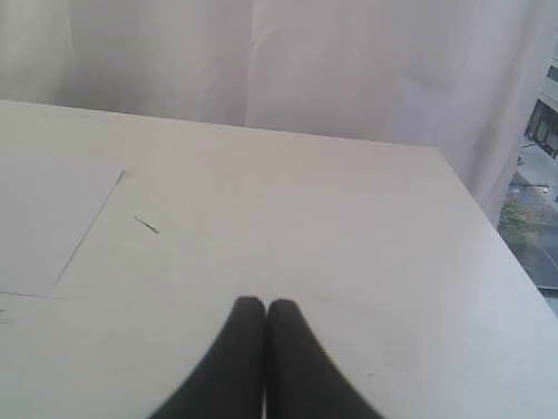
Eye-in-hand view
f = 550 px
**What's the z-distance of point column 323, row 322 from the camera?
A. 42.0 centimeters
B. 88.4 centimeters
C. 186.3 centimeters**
A. 42.0 centimeters

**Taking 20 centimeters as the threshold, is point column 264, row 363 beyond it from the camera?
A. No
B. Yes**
A. No

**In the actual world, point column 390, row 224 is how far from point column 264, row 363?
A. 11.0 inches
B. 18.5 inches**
B. 18.5 inches

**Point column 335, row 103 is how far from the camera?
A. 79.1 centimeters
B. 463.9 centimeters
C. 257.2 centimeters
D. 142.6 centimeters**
A. 79.1 centimeters

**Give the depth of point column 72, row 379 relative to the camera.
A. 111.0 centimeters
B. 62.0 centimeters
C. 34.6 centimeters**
C. 34.6 centimeters

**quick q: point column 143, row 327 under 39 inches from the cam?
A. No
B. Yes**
B. Yes

